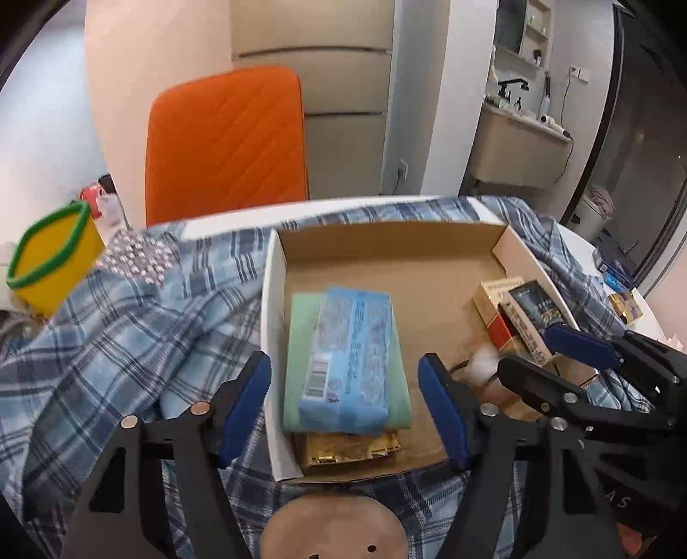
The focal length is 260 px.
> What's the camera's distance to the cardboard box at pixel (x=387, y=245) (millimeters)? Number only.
239
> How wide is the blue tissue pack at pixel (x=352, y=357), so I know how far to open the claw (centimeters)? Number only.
3.8
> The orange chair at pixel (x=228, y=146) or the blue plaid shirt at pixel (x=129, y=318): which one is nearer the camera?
blue plaid shirt
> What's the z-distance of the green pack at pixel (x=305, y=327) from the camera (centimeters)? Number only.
16.6
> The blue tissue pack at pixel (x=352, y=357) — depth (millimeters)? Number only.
123
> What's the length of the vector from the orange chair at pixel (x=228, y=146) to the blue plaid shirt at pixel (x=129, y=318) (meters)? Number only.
0.383
